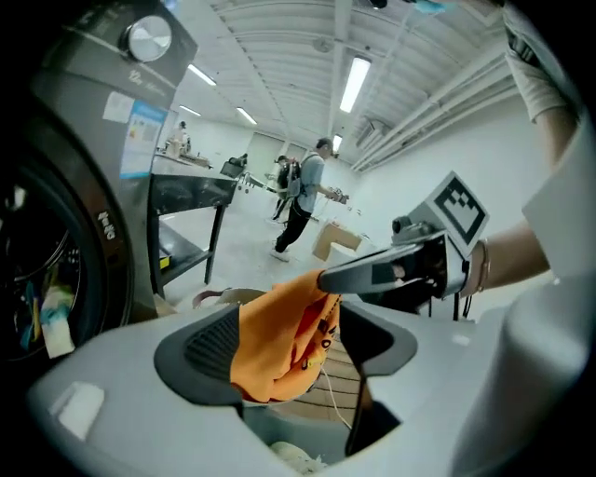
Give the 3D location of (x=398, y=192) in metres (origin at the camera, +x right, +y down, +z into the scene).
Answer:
(1.762, -0.764, 2.031)

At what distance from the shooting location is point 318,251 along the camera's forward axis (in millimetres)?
2377

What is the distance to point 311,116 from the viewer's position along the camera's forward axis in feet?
9.679

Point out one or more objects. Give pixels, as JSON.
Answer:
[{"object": "high white ceiling", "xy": [279, 47]}]

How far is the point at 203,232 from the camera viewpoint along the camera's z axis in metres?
1.720

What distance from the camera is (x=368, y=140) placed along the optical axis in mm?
2580

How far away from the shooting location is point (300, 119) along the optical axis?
328.4 cm

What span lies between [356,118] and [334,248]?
271.0cm

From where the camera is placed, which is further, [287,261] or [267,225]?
[267,225]

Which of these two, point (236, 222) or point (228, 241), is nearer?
point (228, 241)

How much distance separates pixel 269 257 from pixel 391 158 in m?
3.385

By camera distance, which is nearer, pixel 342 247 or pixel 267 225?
pixel 342 247

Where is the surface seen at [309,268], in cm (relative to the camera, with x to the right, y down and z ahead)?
(21.5, 47.1, 203.7)

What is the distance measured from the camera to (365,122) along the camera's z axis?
2.318m

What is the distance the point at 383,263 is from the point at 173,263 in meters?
0.933

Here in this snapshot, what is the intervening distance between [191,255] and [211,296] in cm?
53.3

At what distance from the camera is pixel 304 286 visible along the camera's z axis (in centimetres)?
14.1

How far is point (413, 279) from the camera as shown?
3.74 inches
